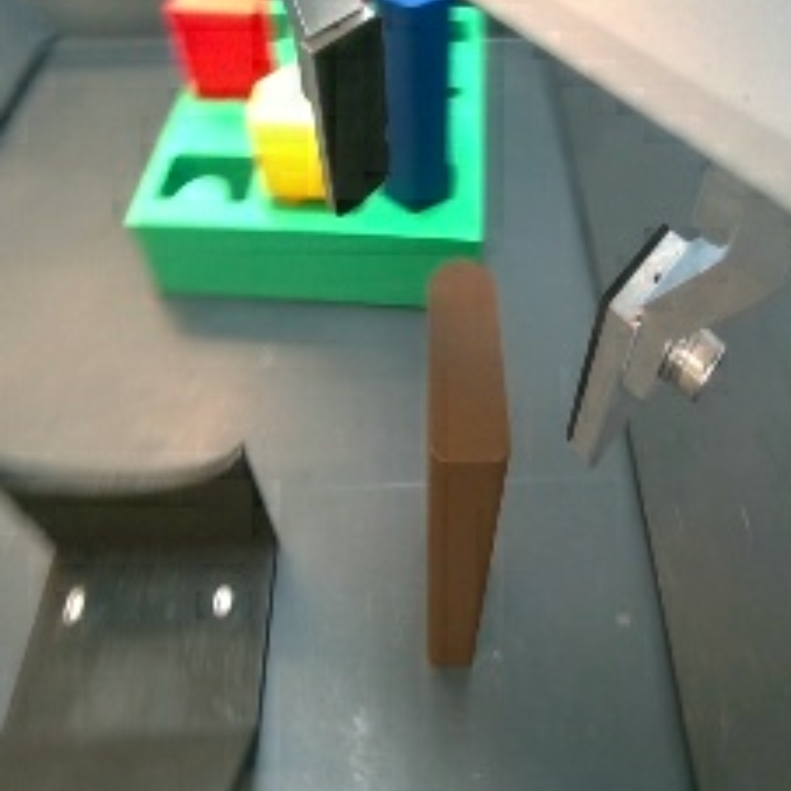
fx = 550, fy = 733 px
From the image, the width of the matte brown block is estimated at 2.2 centimetres.
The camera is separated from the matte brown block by 16.7 centimetres.
